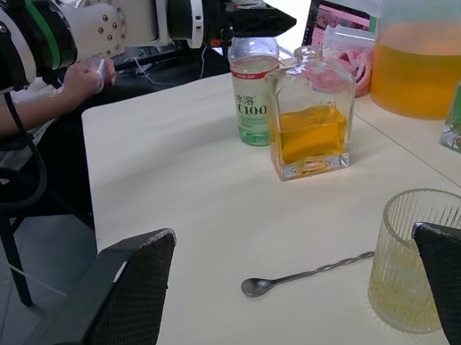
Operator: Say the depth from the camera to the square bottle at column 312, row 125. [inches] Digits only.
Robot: 15.4
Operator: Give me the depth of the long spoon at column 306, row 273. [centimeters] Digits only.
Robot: 32.3
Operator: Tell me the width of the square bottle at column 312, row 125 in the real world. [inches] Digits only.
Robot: 3.7
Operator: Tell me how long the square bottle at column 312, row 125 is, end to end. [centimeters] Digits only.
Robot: 14.3
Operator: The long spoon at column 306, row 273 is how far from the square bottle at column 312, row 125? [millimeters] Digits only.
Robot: 167
